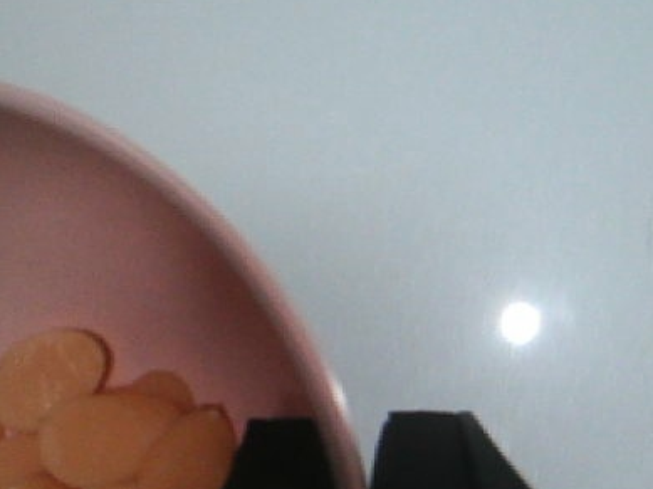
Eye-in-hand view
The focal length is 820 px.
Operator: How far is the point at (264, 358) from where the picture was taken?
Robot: 148 mm, roughly.
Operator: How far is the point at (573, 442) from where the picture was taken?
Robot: 316 mm, roughly.
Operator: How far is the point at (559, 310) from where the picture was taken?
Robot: 346 mm, roughly.
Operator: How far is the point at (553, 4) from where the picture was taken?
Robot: 439 mm, roughly.
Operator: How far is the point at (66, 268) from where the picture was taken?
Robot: 146 mm, roughly.
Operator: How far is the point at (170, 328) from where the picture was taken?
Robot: 152 mm, roughly.
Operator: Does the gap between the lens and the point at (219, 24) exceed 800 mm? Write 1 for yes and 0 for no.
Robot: 0
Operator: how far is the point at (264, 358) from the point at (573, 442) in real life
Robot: It comes to 206 mm.
